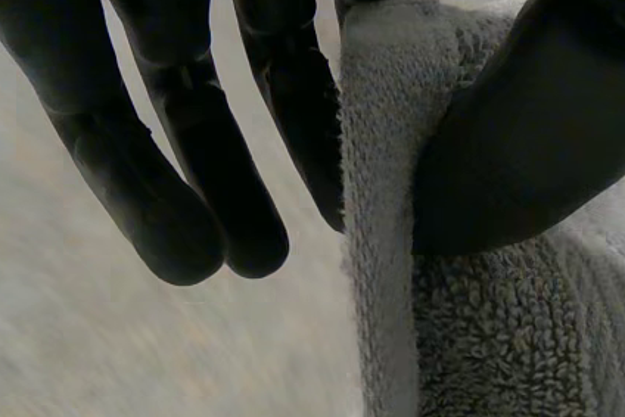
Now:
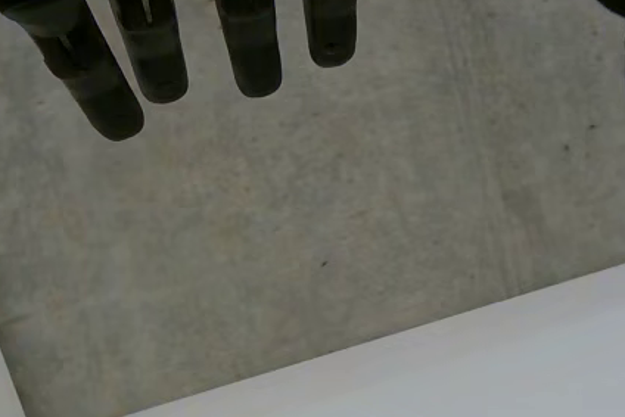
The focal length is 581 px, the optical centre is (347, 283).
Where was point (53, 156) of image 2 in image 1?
out of view
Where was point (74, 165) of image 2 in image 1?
[21, 360]
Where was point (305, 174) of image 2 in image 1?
[246, 290]
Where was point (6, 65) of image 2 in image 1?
out of view
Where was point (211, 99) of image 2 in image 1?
[131, 252]
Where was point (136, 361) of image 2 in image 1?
out of view
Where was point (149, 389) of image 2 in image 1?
out of view
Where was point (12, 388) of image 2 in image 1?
out of view
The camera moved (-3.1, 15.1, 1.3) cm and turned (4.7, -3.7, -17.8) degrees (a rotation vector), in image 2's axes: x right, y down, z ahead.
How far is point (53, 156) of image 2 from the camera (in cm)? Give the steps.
In image 1: out of view, so can't triangulate
Depth by eye: about 60.3 cm
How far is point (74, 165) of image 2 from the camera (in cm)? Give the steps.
In image 1: (21, 360)
Lens distortion: small
Corrected for the turn = (21, 360) rotated by (-4.7, 3.7, 17.8) degrees = (51, 309)
Shift in y = 309 - 165 = 144 px
Pixels from centre = 309 - 283 = 26 px
Depth = (focal length * move down - pixels from centre * move ahead) / shift = (581 * 15.1 - 26 * 1.3) / 144 = (8773.1 - 33.8) / 144 = 8739.3 / 144 = 60.7 cm
